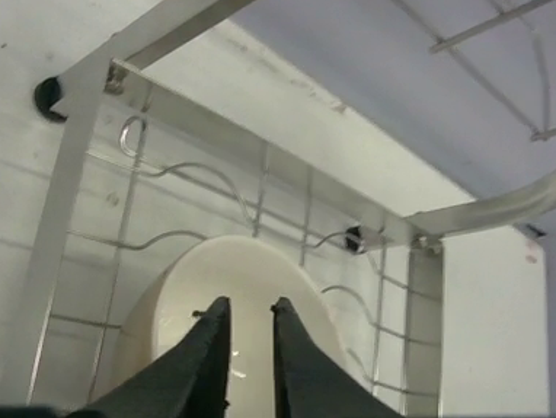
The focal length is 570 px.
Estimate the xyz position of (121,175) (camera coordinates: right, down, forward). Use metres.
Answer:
(-0.089, -0.019, 0.325)

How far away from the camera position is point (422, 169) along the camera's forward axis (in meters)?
0.568

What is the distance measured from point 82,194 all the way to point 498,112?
38.9 cm

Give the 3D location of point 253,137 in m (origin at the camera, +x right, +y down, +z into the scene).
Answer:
(-0.013, -0.038, 0.307)

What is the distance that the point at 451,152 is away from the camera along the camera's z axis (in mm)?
599

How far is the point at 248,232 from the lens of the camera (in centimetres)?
38.7

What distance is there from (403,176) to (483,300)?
0.183 m

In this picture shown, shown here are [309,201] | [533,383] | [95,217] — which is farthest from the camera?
[533,383]

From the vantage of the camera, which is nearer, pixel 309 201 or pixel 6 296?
pixel 6 296

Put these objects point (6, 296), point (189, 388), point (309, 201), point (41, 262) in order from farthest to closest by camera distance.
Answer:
point (309, 201) → point (6, 296) → point (41, 262) → point (189, 388)

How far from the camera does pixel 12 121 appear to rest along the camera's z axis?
11.26 inches

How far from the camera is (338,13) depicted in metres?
0.415

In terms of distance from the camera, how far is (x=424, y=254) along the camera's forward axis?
42.7 centimetres

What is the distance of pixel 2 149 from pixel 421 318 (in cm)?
29.5

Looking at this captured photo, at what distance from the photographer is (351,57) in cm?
46.1

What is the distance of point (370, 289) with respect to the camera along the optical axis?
47.1cm

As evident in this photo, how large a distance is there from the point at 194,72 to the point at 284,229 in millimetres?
123

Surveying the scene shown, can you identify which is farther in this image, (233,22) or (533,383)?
(533,383)

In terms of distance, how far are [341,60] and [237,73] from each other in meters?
0.099

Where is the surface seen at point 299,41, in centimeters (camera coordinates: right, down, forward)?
(1.6, -12.7, 44.1)

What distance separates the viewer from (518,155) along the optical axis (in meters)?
0.598

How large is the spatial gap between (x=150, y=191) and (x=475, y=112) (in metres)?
0.332

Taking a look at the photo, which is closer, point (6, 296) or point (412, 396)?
point (6, 296)
